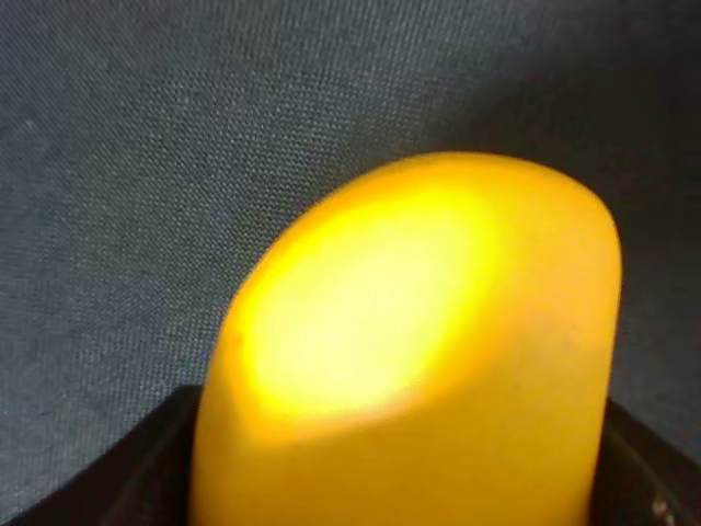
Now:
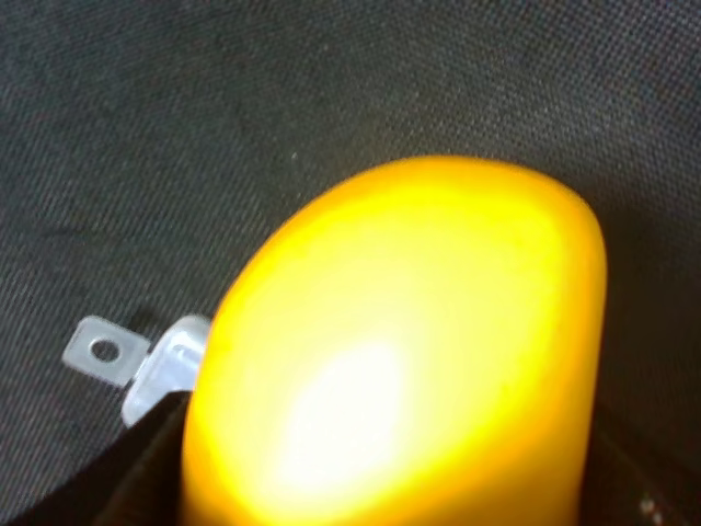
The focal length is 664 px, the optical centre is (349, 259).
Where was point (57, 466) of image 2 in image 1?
out of view
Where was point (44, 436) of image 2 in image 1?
out of view
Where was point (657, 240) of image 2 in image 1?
out of view
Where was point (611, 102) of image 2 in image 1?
out of view
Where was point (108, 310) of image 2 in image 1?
out of view
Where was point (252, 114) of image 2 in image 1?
out of view
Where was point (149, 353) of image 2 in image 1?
out of view
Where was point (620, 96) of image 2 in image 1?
out of view
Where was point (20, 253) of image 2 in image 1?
out of view
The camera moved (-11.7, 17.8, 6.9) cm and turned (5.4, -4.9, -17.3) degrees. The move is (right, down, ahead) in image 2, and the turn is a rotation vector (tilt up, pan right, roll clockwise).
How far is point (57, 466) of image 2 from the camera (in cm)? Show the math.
Same point in image 1: out of view, so can't triangulate
Depth by eye ≈ 21.4 cm
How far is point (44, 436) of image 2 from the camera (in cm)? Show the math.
Same point in image 1: out of view, so can't triangulate
Depth by eye ≈ 21.2 cm
